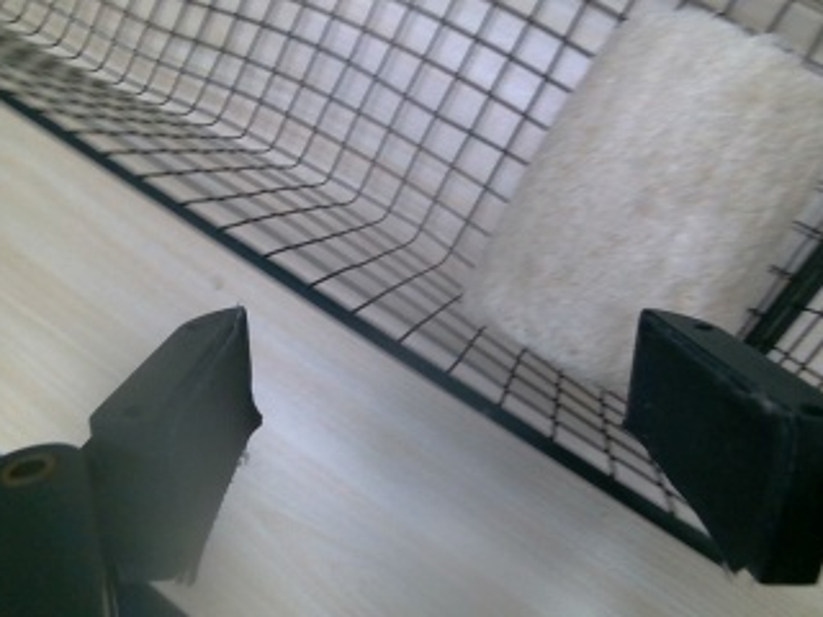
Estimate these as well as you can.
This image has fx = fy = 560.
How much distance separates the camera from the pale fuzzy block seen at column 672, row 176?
11cm
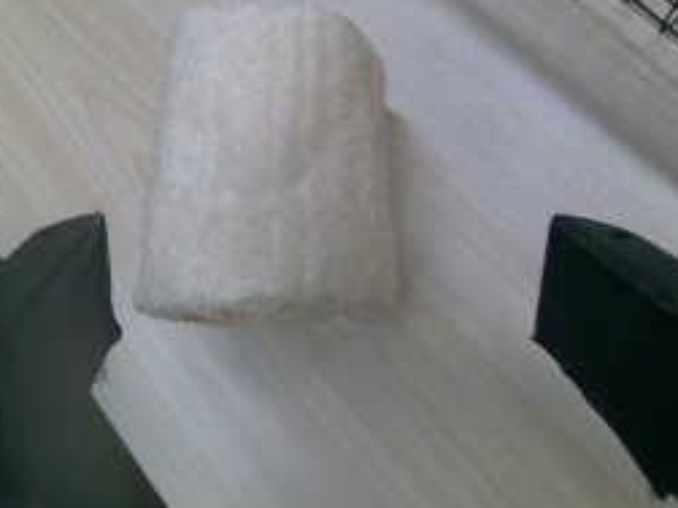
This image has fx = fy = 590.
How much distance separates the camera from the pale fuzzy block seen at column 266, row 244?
13cm
